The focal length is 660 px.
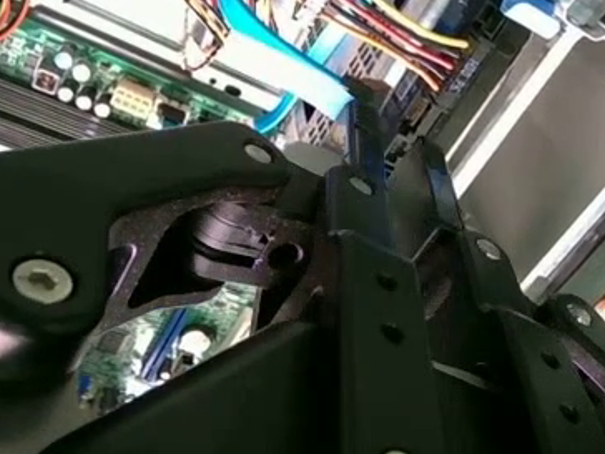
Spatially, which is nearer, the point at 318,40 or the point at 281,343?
the point at 281,343

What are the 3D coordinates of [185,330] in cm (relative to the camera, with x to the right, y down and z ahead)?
(-7.5, 6.6, 43.2)

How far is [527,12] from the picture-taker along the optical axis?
175 millimetres

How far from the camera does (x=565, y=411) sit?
87mm

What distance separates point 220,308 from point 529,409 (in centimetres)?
35.2

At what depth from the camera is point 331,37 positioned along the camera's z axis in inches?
10.26

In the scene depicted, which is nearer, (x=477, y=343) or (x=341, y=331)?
(x=341, y=331)

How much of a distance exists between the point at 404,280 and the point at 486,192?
230 millimetres

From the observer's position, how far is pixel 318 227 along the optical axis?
114mm

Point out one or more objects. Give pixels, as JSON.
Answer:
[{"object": "blue data cable", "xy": [288, 54]}]

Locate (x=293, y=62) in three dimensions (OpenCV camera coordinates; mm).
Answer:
(-2, -41, 164)

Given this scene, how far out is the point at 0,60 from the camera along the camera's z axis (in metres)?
0.32

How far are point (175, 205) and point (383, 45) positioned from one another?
0.359 ft

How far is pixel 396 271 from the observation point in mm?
97

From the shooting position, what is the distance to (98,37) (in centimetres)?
32.4

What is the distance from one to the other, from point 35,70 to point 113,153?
0.26 m

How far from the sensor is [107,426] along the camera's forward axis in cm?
6.7

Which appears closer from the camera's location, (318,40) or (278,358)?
(278,358)
